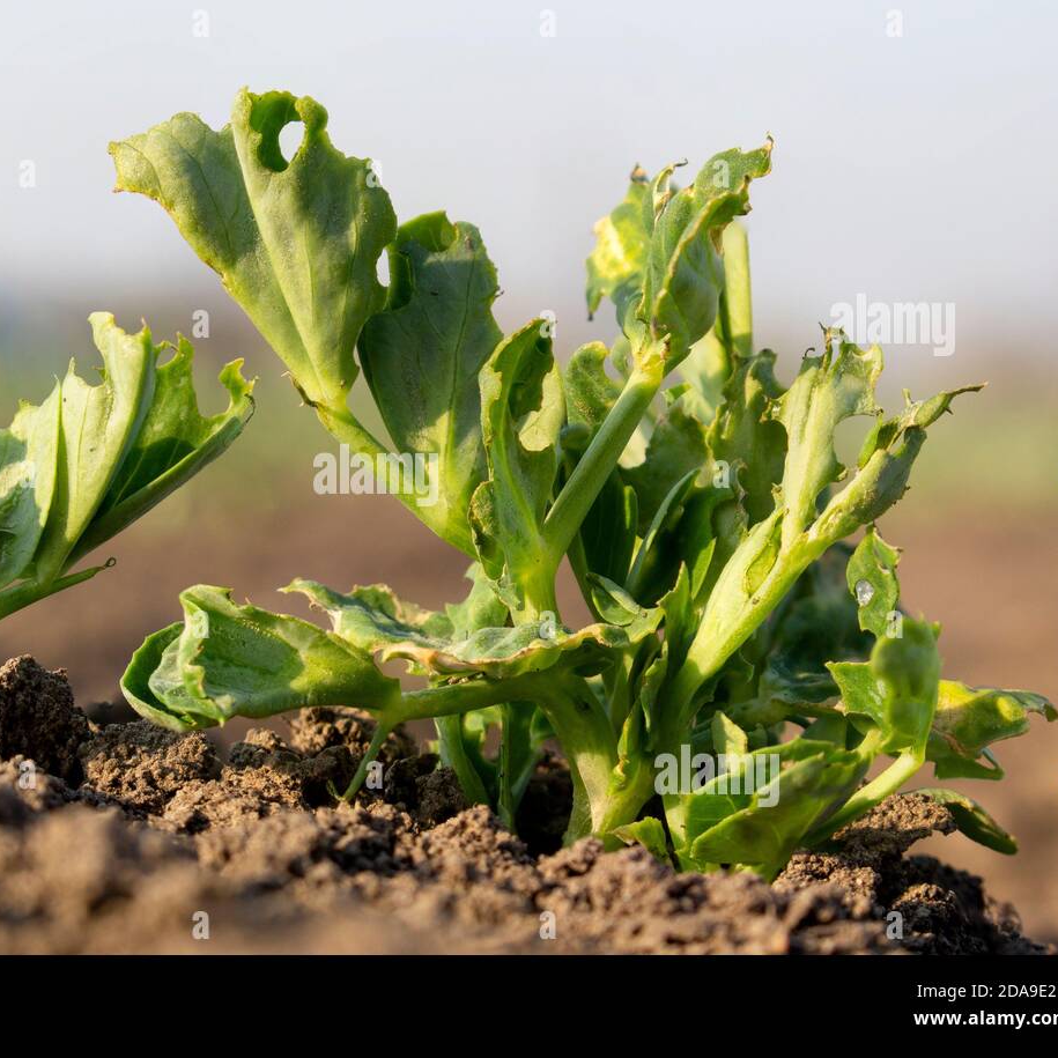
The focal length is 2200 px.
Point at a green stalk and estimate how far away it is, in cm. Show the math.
Location: (601, 456)
Endpoints: (549, 564), (660, 352)
Size in pixels = sqrt((660 - 549)**2 + (564 - 352)**2) = 239 px
Actual size ~ 2.6 cm
Distance = focal length * actual size / size in pixels = 2200 * 2.6 / 239 = 23.9 cm
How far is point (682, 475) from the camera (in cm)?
25.6
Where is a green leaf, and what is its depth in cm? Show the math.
Location: (436, 361)
Endpoints: (430, 214), (439, 535)
Size in pixels = sqrt((439 - 430)**2 + (535 - 214)**2) = 321 px
Actual size ~ 3.5 cm
Distance = focal length * actual size / size in pixels = 2200 * 3.5 / 321 = 24.0 cm
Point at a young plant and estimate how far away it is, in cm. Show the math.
Location: (585, 490)
Endpoints: (111, 145), (1006, 843)
Size in pixels = sqrt((1006 - 111)**2 + (843 - 145)**2) = 1135 px
Actual size ~ 12.3 cm
Distance = focal length * actual size / size in pixels = 2200 * 12.3 / 1135 = 23.8 cm
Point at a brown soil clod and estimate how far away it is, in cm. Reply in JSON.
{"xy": [20, 718], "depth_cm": 25.4}
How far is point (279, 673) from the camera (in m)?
0.228
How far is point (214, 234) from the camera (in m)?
0.240
